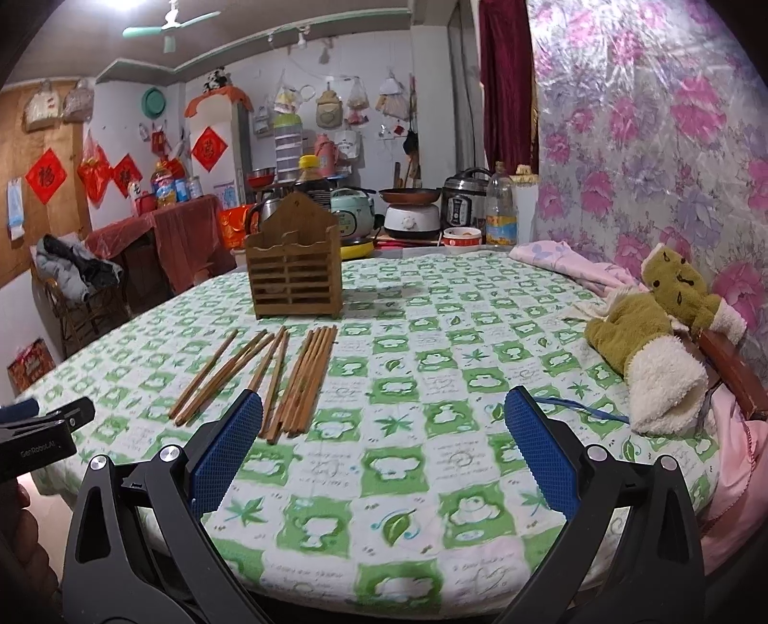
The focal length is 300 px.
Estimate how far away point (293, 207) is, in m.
0.462
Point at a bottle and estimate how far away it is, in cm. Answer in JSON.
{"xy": [502, 211], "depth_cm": 84.9}
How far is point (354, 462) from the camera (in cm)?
19.0
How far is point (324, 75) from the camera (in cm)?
207.0
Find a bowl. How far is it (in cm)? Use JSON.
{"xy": [460, 237], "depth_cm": 83.4}
